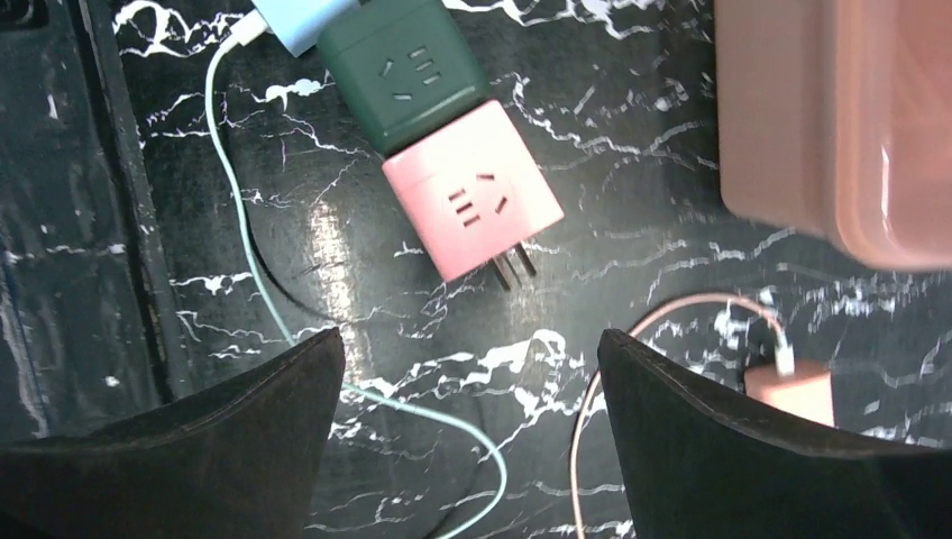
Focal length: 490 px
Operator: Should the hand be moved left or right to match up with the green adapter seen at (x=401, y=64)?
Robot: left
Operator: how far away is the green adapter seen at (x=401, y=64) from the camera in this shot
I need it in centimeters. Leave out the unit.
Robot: 19.9
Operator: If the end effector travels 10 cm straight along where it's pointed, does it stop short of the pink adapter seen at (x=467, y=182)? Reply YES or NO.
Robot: NO.
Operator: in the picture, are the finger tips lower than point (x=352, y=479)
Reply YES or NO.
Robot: NO.
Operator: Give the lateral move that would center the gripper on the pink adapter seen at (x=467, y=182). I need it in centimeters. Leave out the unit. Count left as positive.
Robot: 0.1
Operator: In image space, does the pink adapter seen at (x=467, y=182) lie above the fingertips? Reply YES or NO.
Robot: YES.
